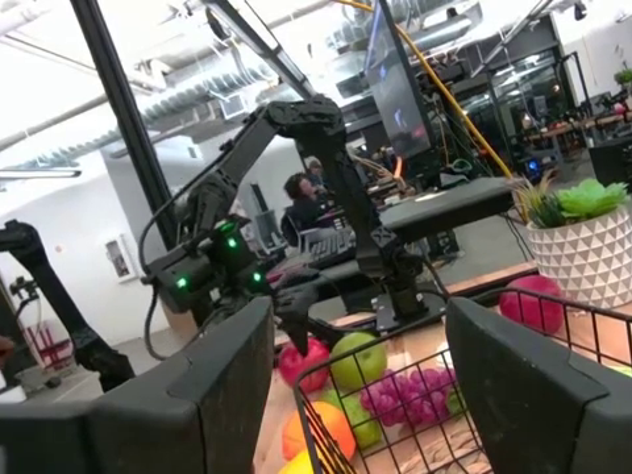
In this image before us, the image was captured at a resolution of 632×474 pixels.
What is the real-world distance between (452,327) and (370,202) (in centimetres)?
65.1

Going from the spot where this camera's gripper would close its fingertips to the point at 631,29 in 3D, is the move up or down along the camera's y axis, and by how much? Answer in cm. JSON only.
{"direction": "up", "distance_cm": 223.8}

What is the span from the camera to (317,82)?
4481mm

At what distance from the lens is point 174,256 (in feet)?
1.81

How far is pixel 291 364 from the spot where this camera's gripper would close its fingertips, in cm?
58.7

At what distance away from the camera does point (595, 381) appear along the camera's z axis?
0.06 metres

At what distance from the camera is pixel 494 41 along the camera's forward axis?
16.084 ft

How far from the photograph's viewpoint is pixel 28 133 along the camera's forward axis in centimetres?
402.0

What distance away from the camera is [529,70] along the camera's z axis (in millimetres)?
4909

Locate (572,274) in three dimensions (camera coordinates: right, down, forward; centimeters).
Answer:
(35.5, 5.2, 57.7)

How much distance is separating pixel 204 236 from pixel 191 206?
4.5cm

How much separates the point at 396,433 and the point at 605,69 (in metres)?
5.57

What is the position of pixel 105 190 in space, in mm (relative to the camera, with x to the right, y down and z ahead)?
(-2203, -491, 4512)

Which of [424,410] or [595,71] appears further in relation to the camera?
[595,71]

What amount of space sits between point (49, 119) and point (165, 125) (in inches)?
41.39

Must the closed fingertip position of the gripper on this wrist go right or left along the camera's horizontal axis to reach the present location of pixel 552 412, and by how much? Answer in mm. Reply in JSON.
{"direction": "right", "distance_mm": 23}

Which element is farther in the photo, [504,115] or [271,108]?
[504,115]

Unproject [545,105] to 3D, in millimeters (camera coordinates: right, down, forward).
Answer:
(2695, -1535, 4898)

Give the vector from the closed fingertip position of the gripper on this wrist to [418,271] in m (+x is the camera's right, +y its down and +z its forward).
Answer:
(0.170, 0.044, 0.651)

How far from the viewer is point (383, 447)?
0.43 m

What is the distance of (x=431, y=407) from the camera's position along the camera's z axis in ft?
1.44

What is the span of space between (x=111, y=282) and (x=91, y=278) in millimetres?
205

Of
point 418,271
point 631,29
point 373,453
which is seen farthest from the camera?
point 631,29

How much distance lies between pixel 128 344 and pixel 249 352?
16.764ft

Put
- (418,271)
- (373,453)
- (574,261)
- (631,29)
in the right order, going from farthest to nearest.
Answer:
(631,29)
(418,271)
(574,261)
(373,453)

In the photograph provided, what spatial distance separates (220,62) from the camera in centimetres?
428.3

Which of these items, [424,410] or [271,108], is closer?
[424,410]
